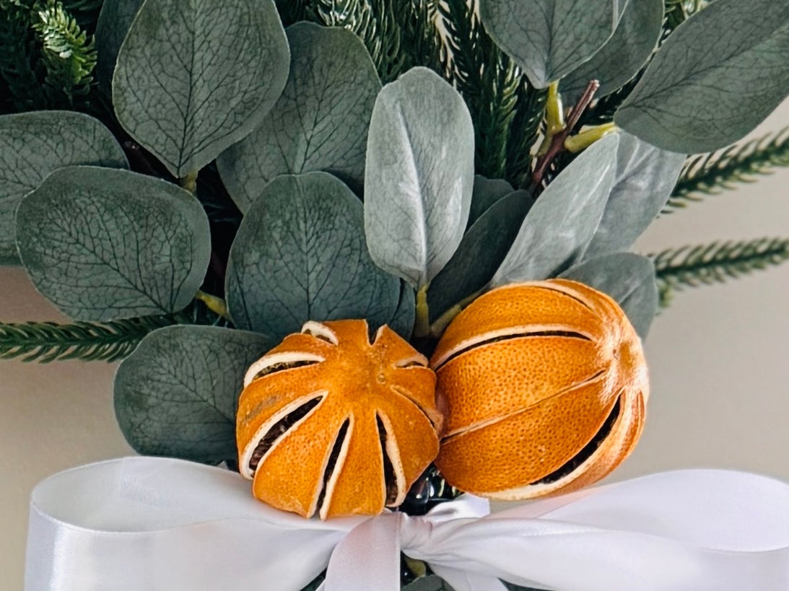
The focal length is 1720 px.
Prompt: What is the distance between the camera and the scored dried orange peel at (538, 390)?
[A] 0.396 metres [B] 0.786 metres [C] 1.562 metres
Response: A

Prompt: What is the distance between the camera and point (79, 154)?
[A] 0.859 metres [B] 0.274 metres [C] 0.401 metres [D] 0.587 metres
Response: C

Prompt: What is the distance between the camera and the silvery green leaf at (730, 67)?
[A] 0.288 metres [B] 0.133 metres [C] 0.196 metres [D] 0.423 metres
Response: D

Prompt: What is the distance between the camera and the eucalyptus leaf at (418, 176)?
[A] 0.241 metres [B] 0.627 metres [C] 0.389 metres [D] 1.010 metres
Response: C

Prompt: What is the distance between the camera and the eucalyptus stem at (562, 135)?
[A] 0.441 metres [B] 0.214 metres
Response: A

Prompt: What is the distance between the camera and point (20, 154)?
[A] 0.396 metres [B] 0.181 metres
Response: A

